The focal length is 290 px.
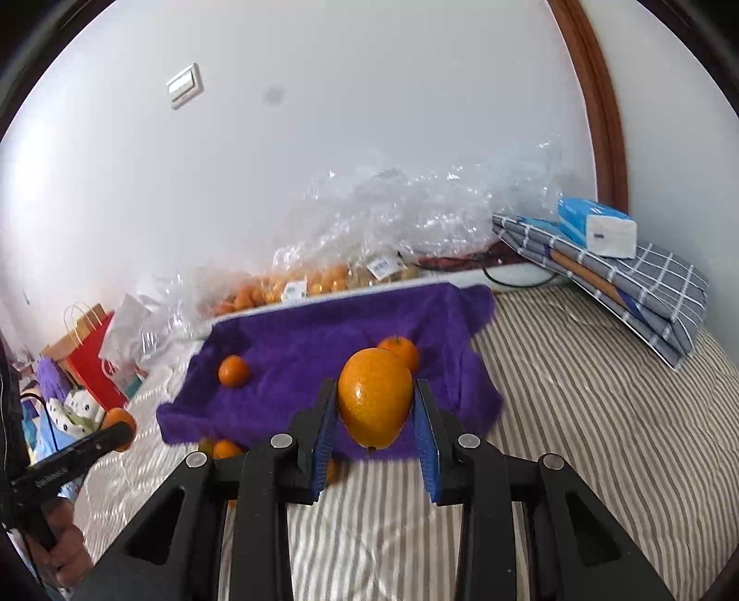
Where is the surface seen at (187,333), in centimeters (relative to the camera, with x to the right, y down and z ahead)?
(-30.9, 3.2, 39.5)

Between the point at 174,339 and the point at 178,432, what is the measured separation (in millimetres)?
191

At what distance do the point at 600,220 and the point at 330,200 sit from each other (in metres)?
0.44

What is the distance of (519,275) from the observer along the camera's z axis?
335 mm

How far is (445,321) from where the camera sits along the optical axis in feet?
1.00

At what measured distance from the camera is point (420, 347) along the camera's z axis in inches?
11.77

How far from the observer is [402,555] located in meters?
0.14

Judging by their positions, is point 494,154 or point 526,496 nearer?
point 526,496

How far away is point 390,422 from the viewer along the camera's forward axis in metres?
0.10

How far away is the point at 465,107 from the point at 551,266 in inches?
12.73

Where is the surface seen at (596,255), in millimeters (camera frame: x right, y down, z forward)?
(242, -64, 239)

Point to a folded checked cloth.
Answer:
(624, 287)

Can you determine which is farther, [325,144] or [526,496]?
[325,144]

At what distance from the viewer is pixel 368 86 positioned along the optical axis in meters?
0.38

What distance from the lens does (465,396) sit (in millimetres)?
199

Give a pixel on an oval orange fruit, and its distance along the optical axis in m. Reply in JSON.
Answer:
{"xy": [374, 398], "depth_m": 0.101}

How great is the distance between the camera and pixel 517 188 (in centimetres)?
41.2

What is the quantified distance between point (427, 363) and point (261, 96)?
1.765 feet

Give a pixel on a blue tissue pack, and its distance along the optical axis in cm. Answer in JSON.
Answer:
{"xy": [596, 227], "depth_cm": 27.8}
